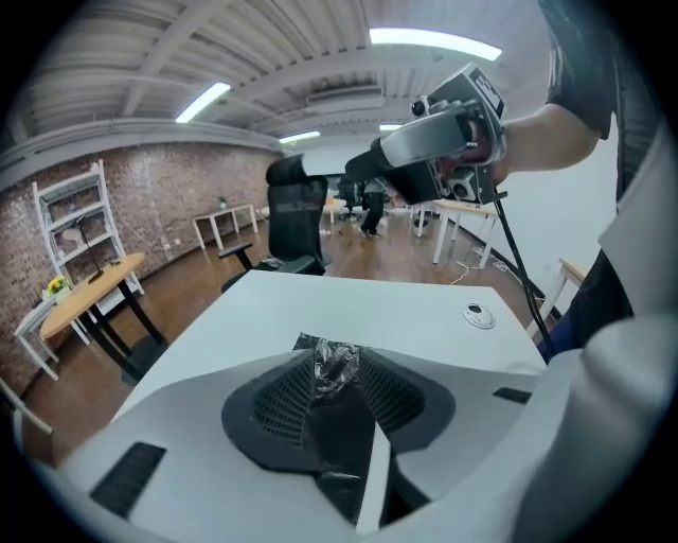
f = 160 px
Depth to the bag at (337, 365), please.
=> Roughly 18.3 cm.
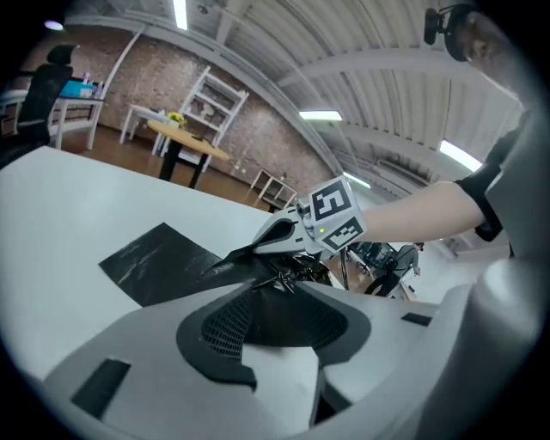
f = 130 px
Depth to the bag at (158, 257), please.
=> Roughly 13.1 cm.
